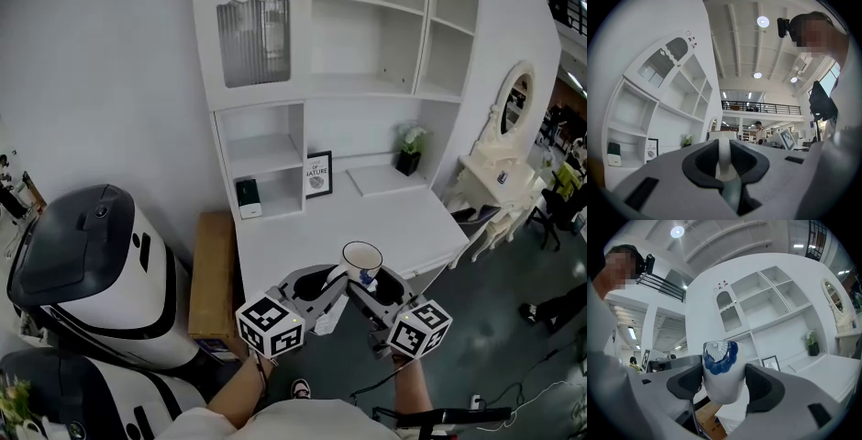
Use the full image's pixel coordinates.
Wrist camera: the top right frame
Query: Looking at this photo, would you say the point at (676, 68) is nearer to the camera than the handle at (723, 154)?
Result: No.
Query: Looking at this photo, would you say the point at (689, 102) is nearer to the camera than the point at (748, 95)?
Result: Yes.
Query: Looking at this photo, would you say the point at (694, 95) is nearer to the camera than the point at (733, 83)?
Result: Yes.
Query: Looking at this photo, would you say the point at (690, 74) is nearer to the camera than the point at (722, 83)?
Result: Yes.
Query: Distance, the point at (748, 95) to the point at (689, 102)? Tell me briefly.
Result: The point at (748, 95) and the point at (689, 102) sit about 6422 millimeters from each other.
